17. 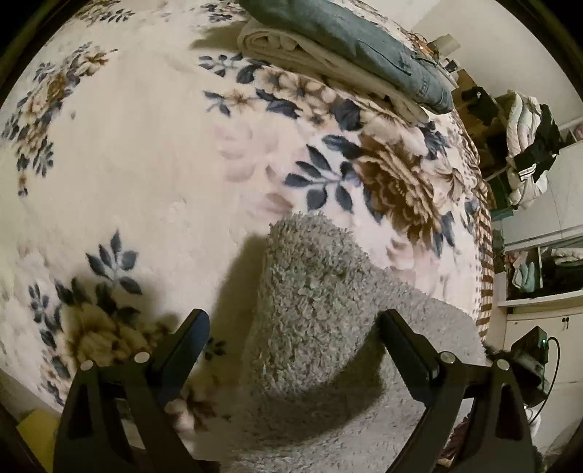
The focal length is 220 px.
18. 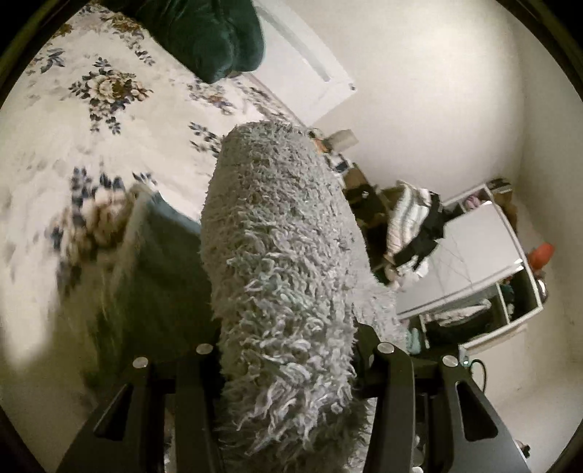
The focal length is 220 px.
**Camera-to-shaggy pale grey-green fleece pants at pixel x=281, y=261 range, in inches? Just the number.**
3.3

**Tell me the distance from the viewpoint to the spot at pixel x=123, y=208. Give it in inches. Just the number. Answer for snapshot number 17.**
5.2

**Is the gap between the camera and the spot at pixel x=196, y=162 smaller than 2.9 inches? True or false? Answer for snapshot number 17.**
False

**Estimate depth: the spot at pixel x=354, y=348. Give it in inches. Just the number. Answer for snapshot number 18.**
3.2

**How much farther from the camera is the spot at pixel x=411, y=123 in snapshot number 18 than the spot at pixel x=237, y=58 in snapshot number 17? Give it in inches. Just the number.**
50.4

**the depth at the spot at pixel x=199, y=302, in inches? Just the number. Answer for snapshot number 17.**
5.9

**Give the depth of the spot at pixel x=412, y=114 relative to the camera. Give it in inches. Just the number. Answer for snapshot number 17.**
11.0

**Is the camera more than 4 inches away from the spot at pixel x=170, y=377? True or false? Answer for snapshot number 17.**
False

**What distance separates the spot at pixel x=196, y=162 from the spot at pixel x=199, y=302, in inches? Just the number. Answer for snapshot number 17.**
4.3

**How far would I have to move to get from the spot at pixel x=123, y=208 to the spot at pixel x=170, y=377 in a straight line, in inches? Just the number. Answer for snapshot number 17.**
5.2

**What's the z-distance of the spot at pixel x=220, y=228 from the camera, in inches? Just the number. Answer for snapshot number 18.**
3.8

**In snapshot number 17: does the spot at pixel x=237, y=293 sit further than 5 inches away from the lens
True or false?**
True

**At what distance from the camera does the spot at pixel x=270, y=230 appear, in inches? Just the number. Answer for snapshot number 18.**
3.5

